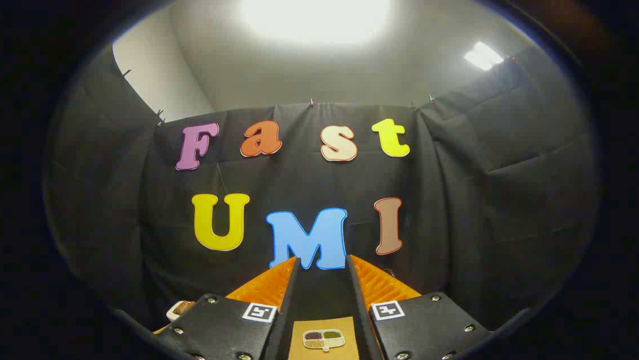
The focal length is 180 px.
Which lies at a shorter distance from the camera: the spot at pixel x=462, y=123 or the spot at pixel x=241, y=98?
The spot at pixel x=462, y=123.
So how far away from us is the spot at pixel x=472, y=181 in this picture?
60.3 centimeters.
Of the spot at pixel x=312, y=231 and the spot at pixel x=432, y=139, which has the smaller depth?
The spot at pixel x=312, y=231.
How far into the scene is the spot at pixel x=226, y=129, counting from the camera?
73.2 centimeters.
